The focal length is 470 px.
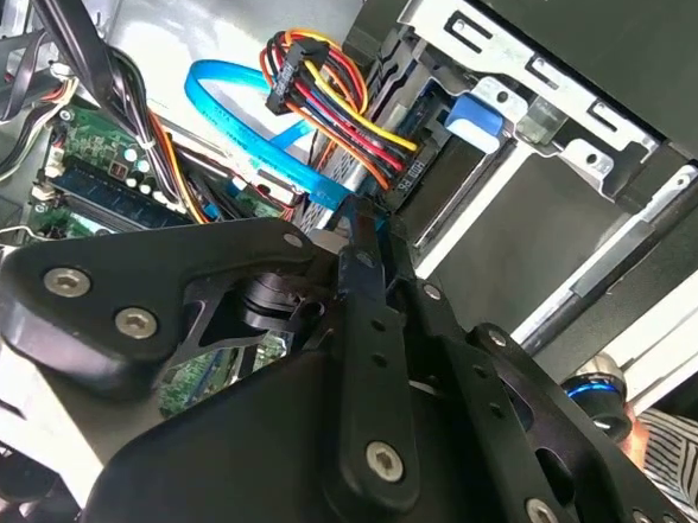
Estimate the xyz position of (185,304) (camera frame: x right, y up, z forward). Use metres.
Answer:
(-0.030, -0.008, 0.086)

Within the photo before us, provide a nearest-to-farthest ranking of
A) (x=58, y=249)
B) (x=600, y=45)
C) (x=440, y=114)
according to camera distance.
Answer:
(x=58, y=249)
(x=600, y=45)
(x=440, y=114)

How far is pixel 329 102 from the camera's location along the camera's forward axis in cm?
14.8

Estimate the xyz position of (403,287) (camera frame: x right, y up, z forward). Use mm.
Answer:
(15, -7, 128)

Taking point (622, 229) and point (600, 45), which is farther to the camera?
point (622, 229)

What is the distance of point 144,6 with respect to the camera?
0.854ft

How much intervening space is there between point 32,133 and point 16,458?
219mm

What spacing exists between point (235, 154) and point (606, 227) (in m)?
0.177

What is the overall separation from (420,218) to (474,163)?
26 millimetres

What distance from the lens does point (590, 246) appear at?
0.160 metres

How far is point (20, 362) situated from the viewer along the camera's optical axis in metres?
0.065

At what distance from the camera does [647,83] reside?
0.393ft

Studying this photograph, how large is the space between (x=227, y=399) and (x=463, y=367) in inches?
1.84

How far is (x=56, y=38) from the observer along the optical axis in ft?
0.567

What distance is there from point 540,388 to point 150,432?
0.273ft

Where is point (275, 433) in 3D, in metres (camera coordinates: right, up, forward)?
(-0.011, -0.025, 0.068)

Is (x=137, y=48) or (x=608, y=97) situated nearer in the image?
(x=608, y=97)

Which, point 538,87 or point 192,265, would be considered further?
point 538,87

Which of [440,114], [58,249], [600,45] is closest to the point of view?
[58,249]

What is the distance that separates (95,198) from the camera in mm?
281

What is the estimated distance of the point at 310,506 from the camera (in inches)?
2.38

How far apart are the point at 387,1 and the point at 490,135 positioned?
48mm

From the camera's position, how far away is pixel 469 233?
28.7cm
